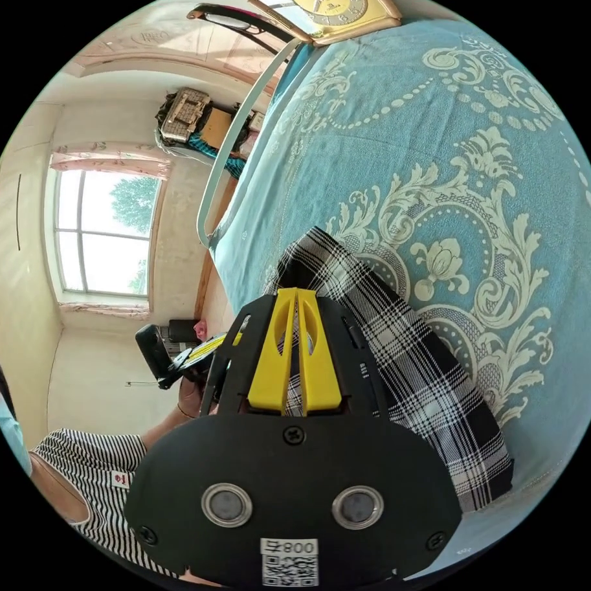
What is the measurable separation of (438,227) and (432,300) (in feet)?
0.25

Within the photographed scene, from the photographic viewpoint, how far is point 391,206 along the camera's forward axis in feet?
0.63

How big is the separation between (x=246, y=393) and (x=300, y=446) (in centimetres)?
3.0

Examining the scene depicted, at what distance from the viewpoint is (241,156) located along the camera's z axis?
1746 mm

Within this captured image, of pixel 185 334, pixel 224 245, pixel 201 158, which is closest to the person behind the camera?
pixel 224 245

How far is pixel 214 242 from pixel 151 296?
12.128 feet

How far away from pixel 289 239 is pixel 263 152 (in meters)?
0.38

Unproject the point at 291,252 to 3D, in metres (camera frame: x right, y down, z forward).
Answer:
(-0.005, -0.054, 0.226)

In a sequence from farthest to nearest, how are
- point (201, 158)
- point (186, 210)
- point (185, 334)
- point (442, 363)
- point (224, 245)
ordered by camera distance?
point (185, 334)
point (186, 210)
point (201, 158)
point (224, 245)
point (442, 363)

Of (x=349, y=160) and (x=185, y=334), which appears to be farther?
(x=185, y=334)

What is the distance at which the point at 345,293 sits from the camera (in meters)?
0.19

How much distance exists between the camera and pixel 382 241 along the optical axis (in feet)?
0.66

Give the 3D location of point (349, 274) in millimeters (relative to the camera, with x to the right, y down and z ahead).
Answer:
(59, -23, 192)

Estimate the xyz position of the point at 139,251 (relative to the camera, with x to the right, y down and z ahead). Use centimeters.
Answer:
(-302.2, -86.7, 266.5)

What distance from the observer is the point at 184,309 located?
379.5 centimetres

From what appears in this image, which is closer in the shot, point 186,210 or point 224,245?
point 224,245

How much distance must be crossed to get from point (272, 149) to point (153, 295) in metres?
4.09

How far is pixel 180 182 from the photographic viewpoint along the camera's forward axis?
2233 mm

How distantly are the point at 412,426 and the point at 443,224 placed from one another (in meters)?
0.21

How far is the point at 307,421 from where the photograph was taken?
4.8 centimetres

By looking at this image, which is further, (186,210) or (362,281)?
(186,210)

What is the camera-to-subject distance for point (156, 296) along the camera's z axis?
10.600 ft

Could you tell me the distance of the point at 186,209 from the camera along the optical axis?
8.453 ft
